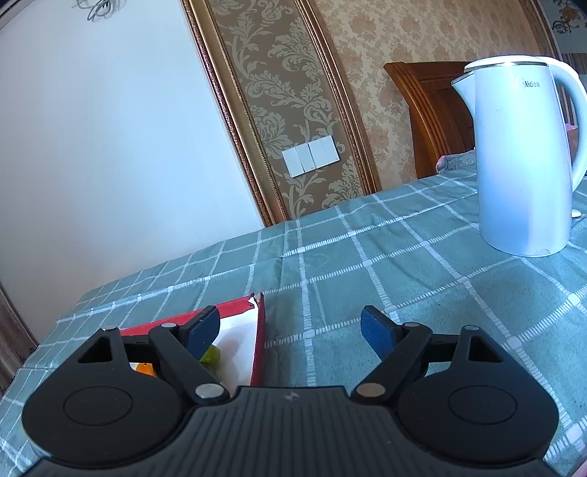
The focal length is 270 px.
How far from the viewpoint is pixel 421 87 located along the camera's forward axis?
2.643ft

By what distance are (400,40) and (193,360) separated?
1.237m

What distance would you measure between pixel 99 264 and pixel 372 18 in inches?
55.21

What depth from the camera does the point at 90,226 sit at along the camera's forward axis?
77.8cm

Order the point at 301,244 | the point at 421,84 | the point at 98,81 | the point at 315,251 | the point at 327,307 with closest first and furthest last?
1. the point at 327,307
2. the point at 315,251
3. the point at 301,244
4. the point at 98,81
5. the point at 421,84

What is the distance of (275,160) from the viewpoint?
79.9 centimetres

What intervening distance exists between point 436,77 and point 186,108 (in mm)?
944

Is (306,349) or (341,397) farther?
(306,349)

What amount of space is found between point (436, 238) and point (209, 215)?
0.718 m

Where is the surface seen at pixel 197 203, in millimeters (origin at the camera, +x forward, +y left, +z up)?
(858, 306, 135)

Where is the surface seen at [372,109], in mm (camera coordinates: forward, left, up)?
(881, -297, 490)

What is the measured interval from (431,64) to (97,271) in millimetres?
1548

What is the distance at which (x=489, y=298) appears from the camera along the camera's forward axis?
215 mm

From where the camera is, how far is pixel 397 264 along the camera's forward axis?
32.8 centimetres

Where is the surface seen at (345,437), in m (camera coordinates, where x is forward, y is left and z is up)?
(0.042, -0.010, -0.037)

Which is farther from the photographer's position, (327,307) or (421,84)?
(421,84)

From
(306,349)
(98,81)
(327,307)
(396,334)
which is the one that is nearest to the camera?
(396,334)

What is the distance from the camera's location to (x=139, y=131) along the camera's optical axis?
737mm

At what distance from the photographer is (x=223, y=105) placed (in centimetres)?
70.2

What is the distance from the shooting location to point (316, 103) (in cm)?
78.0

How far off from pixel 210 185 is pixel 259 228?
219 mm

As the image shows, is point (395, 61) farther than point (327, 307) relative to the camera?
Yes

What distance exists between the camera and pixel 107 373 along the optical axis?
0.175 ft
